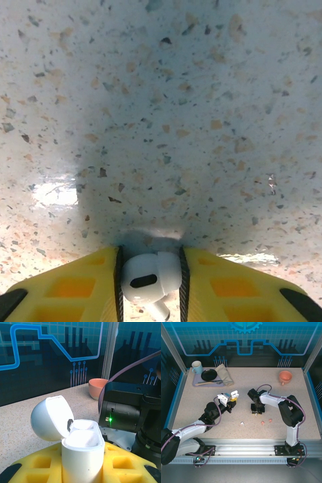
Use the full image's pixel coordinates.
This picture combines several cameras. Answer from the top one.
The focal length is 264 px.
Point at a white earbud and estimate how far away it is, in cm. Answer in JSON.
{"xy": [148, 279], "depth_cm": 8.1}
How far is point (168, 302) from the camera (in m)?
0.104
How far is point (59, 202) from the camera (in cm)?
8.5
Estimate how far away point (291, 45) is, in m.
0.061
